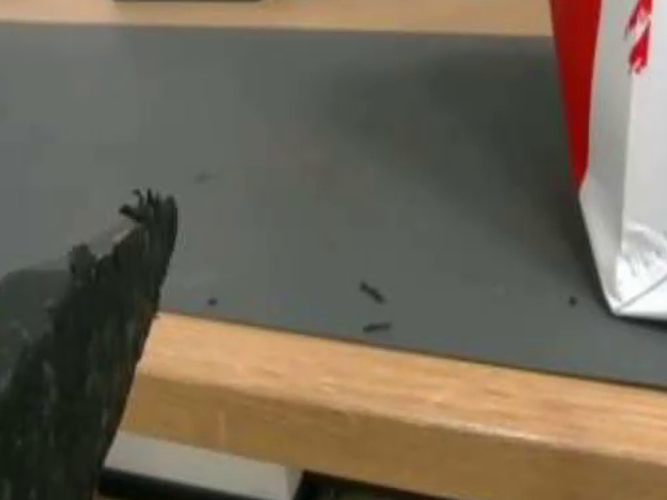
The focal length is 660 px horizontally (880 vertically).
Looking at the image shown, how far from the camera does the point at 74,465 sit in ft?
0.330

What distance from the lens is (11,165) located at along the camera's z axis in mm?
428

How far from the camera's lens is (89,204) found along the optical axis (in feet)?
1.224

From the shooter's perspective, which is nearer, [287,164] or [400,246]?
[400,246]

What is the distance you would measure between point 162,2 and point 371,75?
416 millimetres

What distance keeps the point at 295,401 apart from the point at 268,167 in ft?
0.570

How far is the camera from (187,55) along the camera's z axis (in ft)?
1.946

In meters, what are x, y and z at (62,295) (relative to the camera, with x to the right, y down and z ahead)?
(-0.039, 0.005, 0.101)

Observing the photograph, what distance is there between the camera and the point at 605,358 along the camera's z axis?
225 millimetres

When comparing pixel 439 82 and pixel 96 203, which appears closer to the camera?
pixel 96 203

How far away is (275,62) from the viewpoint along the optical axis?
0.566 m

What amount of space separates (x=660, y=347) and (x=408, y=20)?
0.481 m

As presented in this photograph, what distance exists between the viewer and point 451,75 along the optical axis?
500mm

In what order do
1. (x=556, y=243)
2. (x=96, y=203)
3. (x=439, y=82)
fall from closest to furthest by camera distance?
(x=556, y=243) < (x=96, y=203) < (x=439, y=82)

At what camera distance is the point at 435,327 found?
0.823 ft

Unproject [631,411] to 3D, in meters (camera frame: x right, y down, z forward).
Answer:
(0.097, 0.040, 0.206)

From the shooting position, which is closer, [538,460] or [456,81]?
[538,460]

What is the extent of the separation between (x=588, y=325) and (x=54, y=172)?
32.1cm

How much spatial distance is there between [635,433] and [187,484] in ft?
4.154

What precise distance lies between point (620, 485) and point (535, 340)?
5.2 cm

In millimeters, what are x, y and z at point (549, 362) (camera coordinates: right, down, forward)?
(77, 30, 227)

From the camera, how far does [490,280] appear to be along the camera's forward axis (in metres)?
0.271

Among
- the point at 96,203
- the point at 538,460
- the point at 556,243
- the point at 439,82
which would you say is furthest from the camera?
the point at 439,82
